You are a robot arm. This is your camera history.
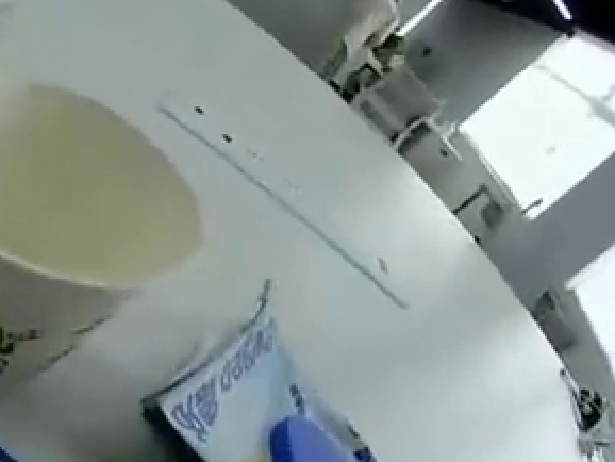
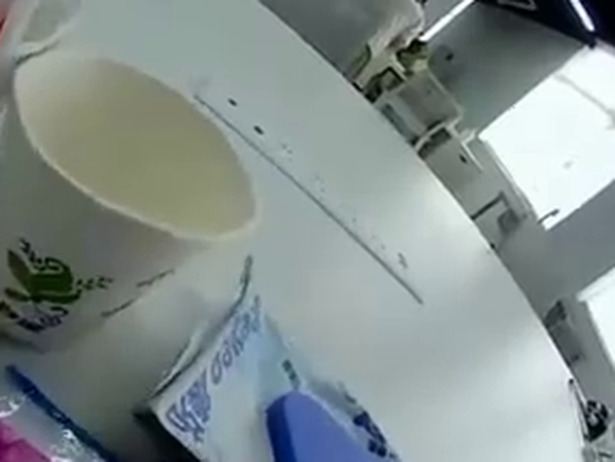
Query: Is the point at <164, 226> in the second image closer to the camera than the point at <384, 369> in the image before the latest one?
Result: yes
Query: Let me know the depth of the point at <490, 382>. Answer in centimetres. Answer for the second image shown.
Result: 49.7
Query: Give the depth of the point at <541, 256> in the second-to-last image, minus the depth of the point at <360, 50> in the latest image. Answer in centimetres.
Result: 36.5
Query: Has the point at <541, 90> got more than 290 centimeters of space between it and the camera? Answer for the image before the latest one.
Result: yes
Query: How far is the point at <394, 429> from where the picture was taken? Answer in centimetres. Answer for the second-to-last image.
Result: 28.6
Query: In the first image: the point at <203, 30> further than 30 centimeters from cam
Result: yes
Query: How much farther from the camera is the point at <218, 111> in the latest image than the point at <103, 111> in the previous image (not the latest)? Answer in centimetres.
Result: 23.6
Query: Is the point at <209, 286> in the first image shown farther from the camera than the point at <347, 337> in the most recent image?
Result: no
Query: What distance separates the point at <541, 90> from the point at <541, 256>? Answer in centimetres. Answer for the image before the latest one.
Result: 298.9
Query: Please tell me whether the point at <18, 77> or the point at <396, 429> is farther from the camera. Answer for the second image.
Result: point at <396, 429>
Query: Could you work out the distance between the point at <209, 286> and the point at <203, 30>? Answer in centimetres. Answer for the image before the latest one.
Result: 43.5
